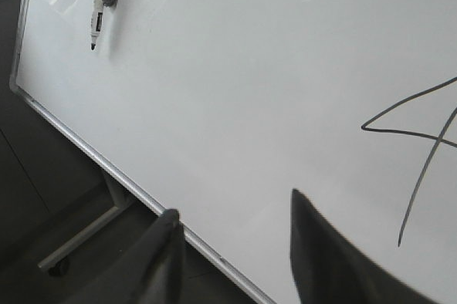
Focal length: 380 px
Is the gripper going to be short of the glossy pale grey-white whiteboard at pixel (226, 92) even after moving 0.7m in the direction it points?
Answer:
nope
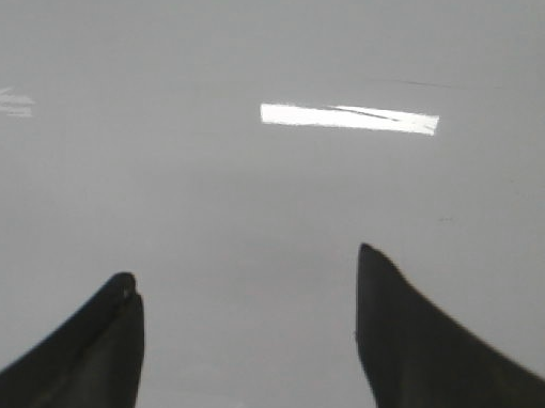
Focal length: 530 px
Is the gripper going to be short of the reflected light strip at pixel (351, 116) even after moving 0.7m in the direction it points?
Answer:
nope
